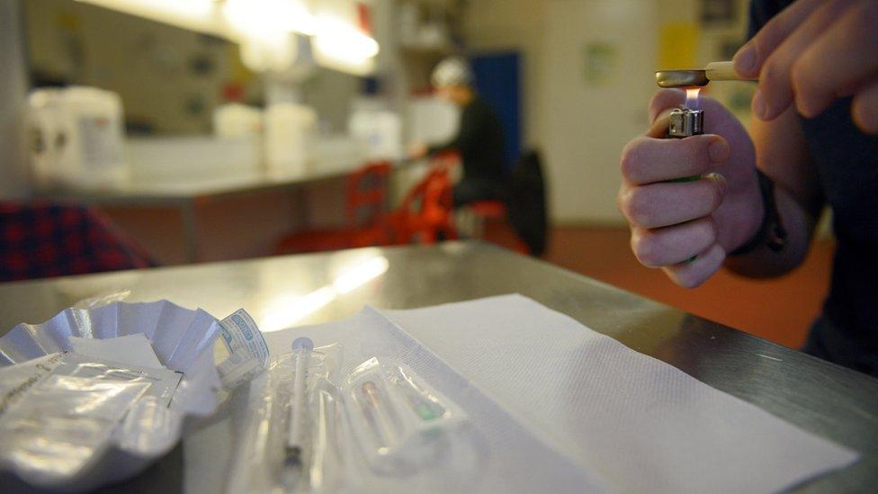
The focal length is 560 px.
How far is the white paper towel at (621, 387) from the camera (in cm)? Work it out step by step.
Edge pixels: (392, 310), (779, 493)
True span ≈ 26.8 cm
Span in the image = √((779 − 392)² + (493 − 310)²) = 428 px
Distance from the camera = focal length × true span / span in the image = 560 × 26.8 / 428 = 35.1 cm
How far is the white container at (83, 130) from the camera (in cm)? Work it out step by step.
Edge pixels: (29, 135), (125, 135)
True span ≈ 26.3 cm
Span in the image = 125 − 29 = 96 px
Distance from the camera = focal length × true span / span in the image = 560 × 26.3 / 96 = 153.4 cm
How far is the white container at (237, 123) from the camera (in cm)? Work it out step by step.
Edge pixels: (212, 120), (262, 120)
True span ≈ 23.0 cm
Span in the image = 262 − 212 = 50 px
Distance from the camera = focal length × true span / span in the image = 560 × 23.0 / 50 = 257.6 cm
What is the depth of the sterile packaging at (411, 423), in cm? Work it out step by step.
Edge pixels: (348, 415), (465, 416)
True span ≈ 7.0 cm
Span in the image = √((465 − 348)² + (416 − 415)²) = 117 px
Distance from the camera = focal length × true span / span in the image = 560 × 7.0 / 117 = 33.5 cm
